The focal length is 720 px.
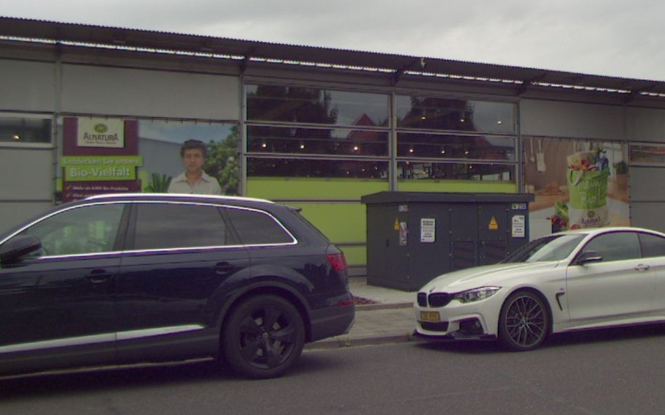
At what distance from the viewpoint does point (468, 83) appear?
18585 mm

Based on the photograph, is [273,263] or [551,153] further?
[551,153]

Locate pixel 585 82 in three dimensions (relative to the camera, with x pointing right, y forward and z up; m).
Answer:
(7.13, 19.56, 3.38)

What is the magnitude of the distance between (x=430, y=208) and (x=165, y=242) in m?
8.09

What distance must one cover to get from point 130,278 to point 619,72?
15.8m

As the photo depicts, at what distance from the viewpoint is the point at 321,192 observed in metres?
17.1

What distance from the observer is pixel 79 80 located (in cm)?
1532

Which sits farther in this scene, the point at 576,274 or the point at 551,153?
the point at 551,153

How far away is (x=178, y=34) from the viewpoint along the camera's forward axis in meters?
15.2

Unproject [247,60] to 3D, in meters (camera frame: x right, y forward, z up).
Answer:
(-1.90, 16.54, 3.23)

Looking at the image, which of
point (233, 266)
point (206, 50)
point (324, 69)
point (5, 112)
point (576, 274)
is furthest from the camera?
point (324, 69)

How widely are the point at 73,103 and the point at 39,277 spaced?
383 inches

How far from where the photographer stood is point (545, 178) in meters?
19.3

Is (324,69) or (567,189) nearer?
(324,69)

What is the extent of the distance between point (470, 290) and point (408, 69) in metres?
10.4

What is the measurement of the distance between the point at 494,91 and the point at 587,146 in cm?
337

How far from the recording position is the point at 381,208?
584 inches

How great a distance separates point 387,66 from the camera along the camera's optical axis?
1747cm

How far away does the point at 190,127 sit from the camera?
16.0 m

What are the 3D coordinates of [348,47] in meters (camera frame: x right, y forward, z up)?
(0.38, 16.04, 3.44)

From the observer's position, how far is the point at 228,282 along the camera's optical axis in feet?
22.3

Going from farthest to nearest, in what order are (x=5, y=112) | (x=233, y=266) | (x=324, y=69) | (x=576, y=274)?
(x=324, y=69)
(x=5, y=112)
(x=576, y=274)
(x=233, y=266)

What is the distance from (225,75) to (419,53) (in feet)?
14.5
